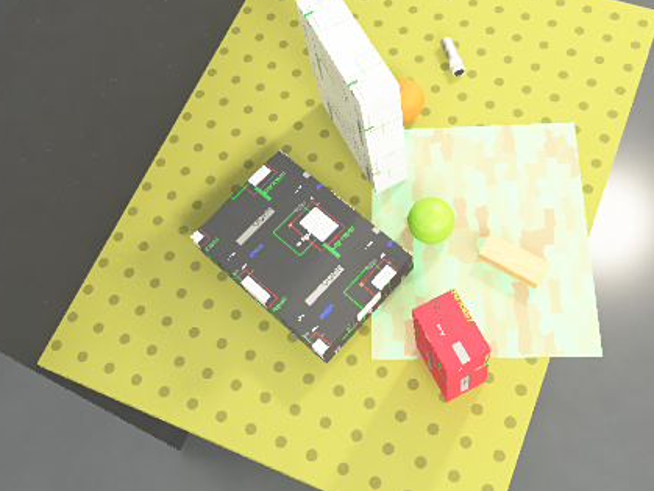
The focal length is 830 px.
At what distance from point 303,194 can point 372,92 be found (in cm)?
25.4

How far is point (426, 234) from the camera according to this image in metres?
1.24

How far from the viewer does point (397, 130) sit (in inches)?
46.63

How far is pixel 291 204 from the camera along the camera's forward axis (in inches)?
50.45

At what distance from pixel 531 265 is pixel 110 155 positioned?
658mm

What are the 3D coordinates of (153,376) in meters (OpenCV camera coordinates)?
(-0.257, 0.194, 1.265)

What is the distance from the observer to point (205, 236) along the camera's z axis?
128.0 centimetres

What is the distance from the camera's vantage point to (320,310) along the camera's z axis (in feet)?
3.97

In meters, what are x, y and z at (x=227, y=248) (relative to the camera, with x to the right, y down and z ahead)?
(-0.151, 0.004, 1.268)

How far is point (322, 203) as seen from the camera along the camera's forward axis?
127.5 centimetres

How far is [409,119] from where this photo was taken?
134.2cm

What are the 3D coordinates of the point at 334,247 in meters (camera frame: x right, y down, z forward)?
(0.012, 0.002, 1.245)

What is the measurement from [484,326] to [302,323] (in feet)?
0.88

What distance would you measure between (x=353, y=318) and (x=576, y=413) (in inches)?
36.77

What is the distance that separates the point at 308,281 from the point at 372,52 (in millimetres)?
348

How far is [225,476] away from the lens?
1969 millimetres

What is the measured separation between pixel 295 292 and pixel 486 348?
0.31 m

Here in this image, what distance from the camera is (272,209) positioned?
1.28m
